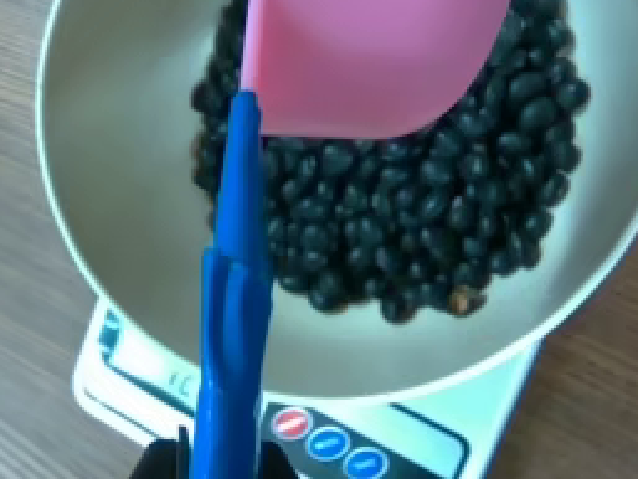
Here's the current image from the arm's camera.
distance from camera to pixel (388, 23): 11.5 centimeters
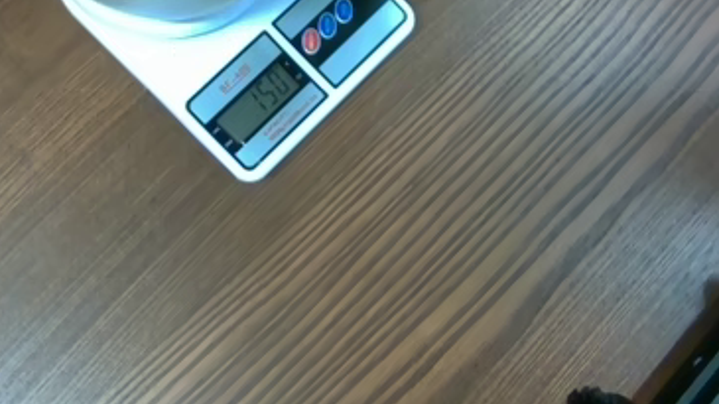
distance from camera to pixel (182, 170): 37.9 centimeters
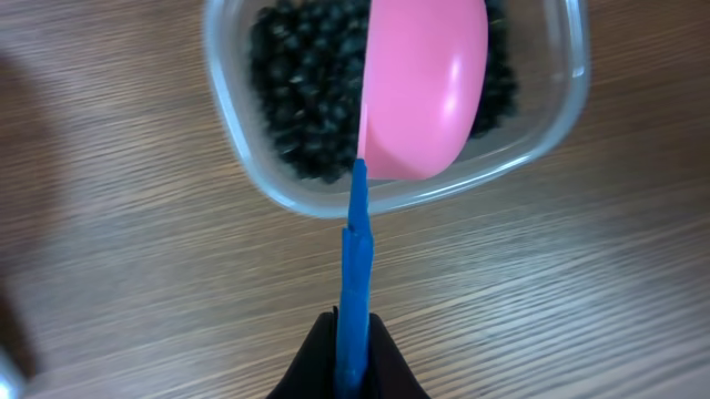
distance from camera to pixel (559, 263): 26.9 centimeters
